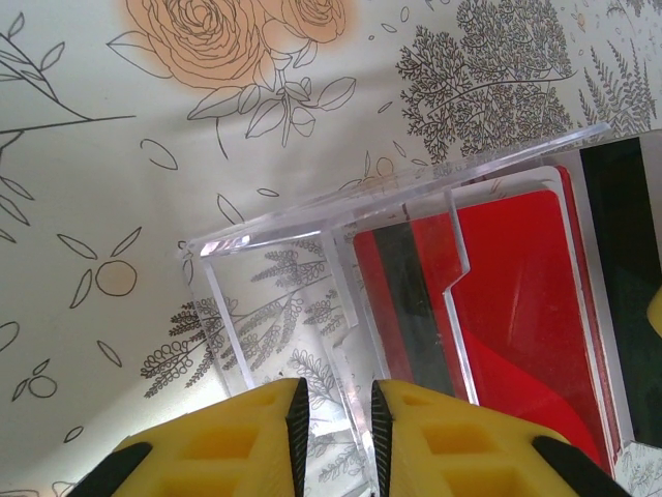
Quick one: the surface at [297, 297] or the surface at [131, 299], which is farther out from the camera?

The surface at [297, 297]

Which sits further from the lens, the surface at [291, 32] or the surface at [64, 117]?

The surface at [291, 32]

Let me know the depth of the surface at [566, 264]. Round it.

4 inches

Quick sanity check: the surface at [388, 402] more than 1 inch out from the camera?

Yes

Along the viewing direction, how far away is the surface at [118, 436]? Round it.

4 inches

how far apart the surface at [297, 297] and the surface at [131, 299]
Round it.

2 inches

